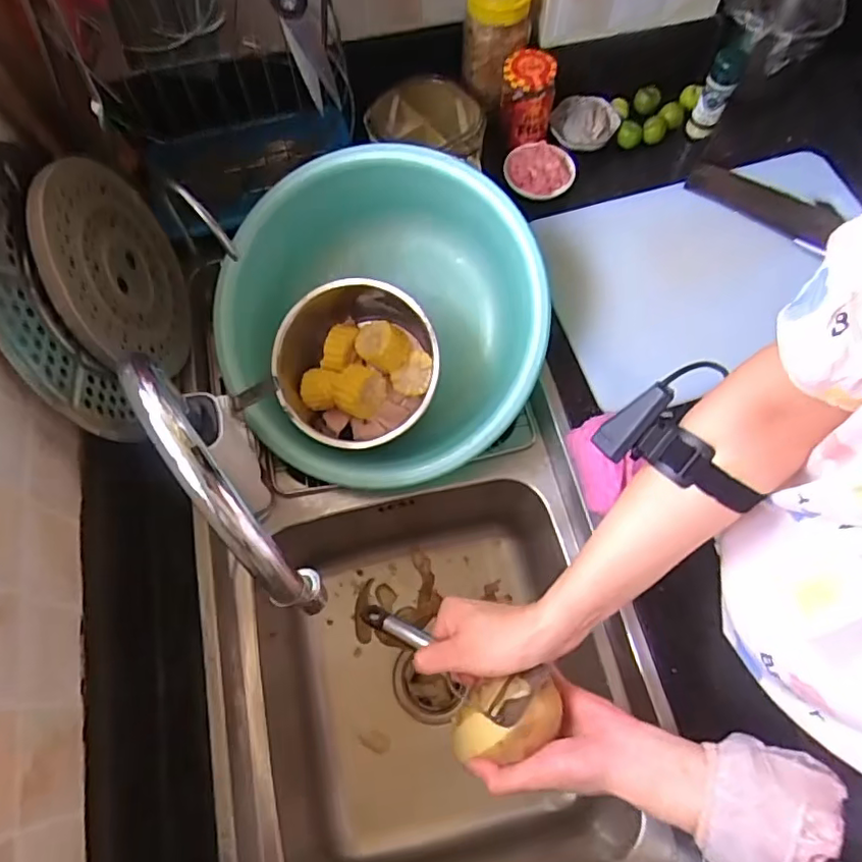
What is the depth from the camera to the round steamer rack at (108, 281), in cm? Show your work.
Edges: (68, 156), (170, 378)
Physical size across the line of sight ≈ 25.7 cm
Size in pixels = √((170 - 68)² + (378 - 156)²) = 244 px
Focal length ≈ 590 px
Depth = focal length × physical size / size in pixels = 590 × 25.7 / 244 = 62.1 cm
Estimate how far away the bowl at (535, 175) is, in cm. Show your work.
Edges: (502, 169), (575, 169)
Physical size across the line of sight ≈ 9.8 cm
Size in pixels = 575 - 502 = 73 px
Depth = focal length × physical size / size in pixels = 590 × 9.8 / 73 = 79.2 cm
